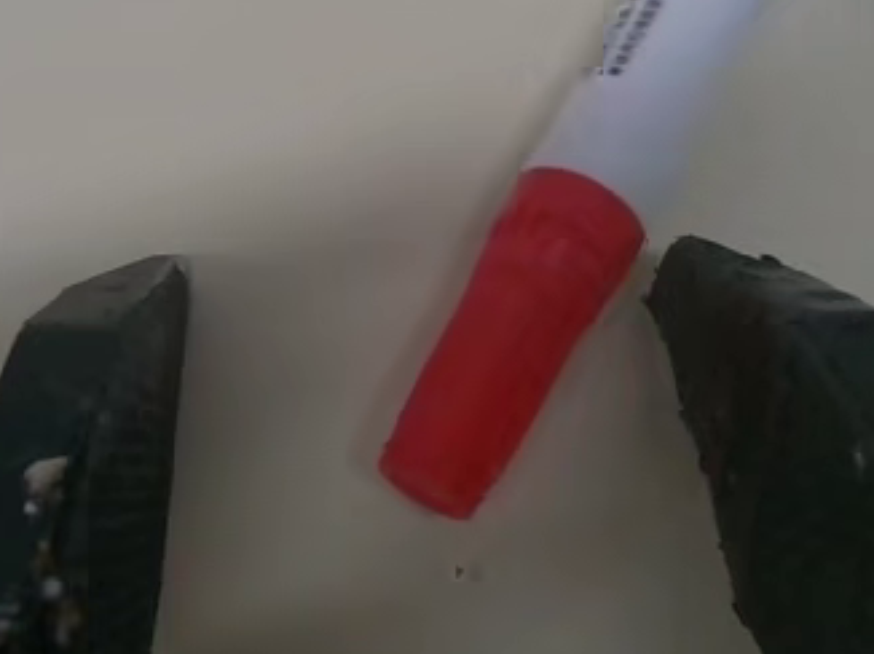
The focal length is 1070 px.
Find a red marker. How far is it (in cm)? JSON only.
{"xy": [564, 247], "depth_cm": 9.6}
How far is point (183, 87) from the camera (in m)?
0.115
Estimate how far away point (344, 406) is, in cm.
10.2
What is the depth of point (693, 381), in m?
0.097
